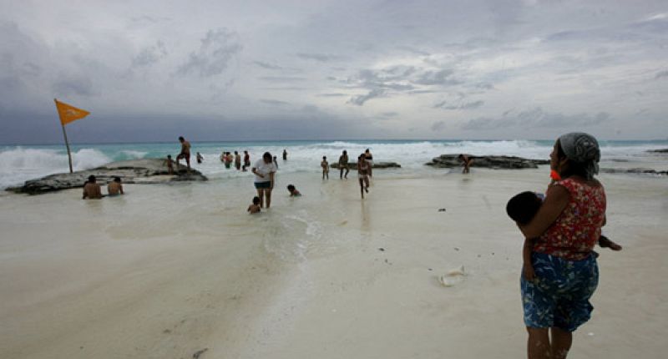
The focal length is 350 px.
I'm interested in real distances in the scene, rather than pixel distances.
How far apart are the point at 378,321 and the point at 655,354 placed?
232 centimetres

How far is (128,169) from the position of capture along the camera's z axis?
65.0 ft

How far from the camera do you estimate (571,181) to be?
2.04 metres

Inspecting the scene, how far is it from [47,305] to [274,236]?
12.3ft

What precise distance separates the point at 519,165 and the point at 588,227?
1099 inches

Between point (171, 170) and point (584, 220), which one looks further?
point (171, 170)

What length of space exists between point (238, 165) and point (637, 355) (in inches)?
995

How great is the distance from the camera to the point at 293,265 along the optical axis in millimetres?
5414

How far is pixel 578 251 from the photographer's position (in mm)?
2107

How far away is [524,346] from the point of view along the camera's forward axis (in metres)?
3.05

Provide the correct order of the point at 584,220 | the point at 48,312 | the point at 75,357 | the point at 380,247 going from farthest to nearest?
1. the point at 380,247
2. the point at 48,312
3. the point at 75,357
4. the point at 584,220

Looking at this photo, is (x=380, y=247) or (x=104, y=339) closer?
(x=104, y=339)

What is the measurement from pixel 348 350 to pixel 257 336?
94cm

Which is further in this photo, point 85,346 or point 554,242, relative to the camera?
point 85,346

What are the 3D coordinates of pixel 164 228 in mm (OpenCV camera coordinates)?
(-3914, 1131, 8094)

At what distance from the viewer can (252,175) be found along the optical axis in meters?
21.9

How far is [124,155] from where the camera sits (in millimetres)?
48938

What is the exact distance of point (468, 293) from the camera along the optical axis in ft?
13.6

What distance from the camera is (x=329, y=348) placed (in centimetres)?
315

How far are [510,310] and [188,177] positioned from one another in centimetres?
1780

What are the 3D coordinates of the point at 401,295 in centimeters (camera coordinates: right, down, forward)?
(80, 138, 416)

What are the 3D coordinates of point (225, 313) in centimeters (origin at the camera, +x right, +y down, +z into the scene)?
(-121, 150, 391)

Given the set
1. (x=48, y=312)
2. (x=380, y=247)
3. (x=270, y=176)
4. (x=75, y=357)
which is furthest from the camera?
(x=270, y=176)
